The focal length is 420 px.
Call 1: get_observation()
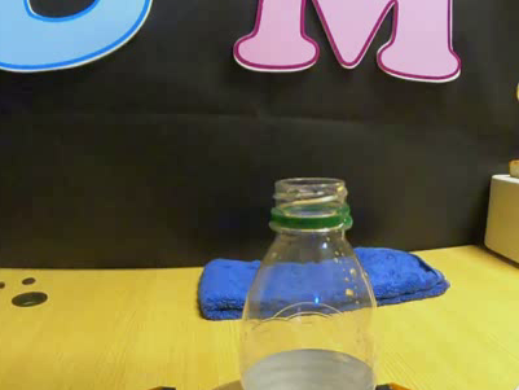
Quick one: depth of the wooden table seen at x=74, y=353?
Close to 39.6 centimetres.

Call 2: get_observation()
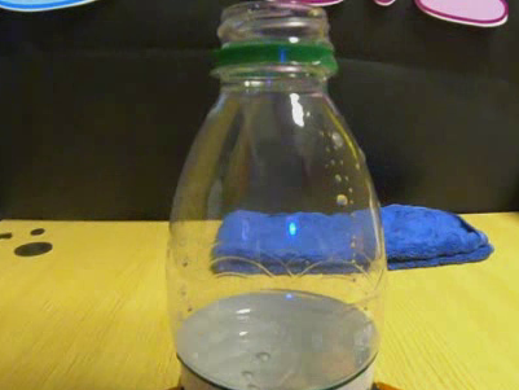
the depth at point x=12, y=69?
Roughly 46.5 centimetres from the viewpoint.

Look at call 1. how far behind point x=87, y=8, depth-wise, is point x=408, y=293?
Approximately 7.2 centimetres.

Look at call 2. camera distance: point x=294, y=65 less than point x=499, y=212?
Yes.

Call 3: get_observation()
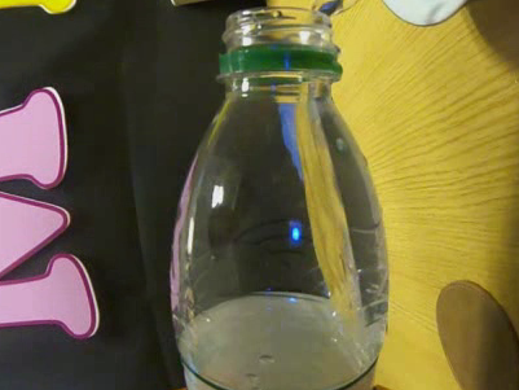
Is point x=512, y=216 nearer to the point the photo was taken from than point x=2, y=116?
Yes.

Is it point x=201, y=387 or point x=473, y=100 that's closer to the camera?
Point x=201, y=387 sits closer.

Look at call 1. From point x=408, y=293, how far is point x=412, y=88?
Close to 34.2 centimetres.

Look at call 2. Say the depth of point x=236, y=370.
Somewhere near 9.7 centimetres.

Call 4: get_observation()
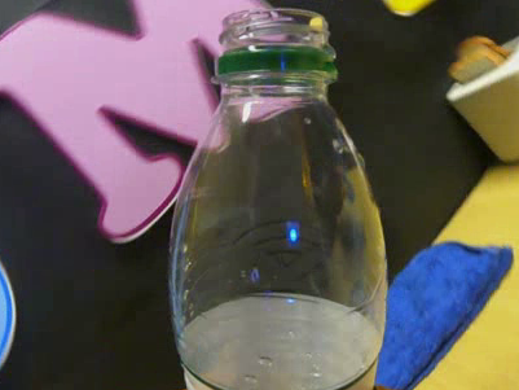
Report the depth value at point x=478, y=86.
Close to 50.4 centimetres.

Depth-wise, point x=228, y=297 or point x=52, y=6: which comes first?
Point x=228, y=297 is closer to the camera.

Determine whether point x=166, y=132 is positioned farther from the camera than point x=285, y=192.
Yes.

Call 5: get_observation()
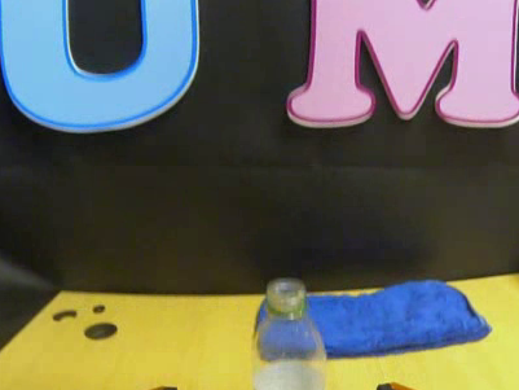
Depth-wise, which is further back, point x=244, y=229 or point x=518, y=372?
Point x=244, y=229 is farther.

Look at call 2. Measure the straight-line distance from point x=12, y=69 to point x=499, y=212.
Estimated: 79.8 centimetres.

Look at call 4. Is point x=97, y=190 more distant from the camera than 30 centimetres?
Yes.

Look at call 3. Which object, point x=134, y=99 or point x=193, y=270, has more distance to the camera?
Point x=134, y=99 is further away.

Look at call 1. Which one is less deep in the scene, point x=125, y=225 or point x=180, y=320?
The nearer one is point x=180, y=320.

